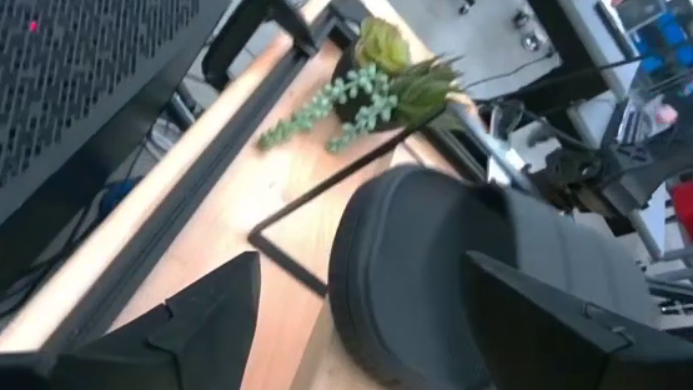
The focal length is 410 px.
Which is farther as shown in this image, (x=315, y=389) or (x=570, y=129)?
(x=570, y=129)

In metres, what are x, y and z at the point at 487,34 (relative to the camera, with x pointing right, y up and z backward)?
(1.168, 1.333, -3.419)

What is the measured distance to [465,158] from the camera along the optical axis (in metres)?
0.549

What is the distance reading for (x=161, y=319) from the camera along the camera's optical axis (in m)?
0.067

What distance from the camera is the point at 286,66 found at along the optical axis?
37.3 cm

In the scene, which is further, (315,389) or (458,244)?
(458,244)

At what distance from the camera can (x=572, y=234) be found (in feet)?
0.533

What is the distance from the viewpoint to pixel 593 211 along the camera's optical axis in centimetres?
52.9

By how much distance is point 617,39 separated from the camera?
95.0 cm

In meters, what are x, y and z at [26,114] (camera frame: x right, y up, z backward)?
(-0.390, 0.098, -0.472)

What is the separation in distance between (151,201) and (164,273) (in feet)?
0.152

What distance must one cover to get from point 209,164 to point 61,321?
0.132m

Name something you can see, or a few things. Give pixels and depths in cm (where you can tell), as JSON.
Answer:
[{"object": "small green plant", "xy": [382, 80], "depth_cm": 37.4}, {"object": "black slide", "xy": [451, 285]}]

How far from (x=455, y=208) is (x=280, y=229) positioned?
189 millimetres

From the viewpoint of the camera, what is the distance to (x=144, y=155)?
3.801ft

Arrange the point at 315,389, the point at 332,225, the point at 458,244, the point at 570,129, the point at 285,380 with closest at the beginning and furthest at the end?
1. the point at 315,389
2. the point at 458,244
3. the point at 285,380
4. the point at 332,225
5. the point at 570,129

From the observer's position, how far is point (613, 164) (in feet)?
1.611

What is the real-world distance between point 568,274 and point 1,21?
2.186 feet
